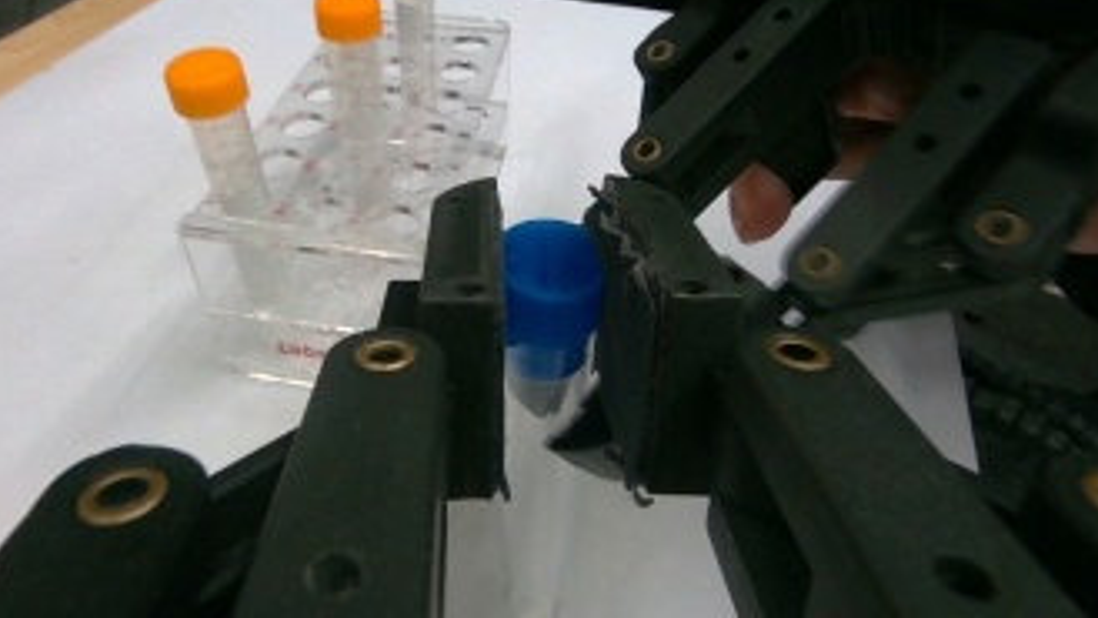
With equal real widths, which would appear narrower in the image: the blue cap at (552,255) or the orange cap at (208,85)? the orange cap
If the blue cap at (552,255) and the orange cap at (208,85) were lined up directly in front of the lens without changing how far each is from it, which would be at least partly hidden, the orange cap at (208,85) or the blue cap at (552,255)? the orange cap
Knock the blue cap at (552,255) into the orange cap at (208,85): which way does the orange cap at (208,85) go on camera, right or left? left
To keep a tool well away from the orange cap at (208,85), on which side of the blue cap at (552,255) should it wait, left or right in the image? right
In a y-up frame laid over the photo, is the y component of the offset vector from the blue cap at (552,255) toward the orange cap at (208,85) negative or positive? positive
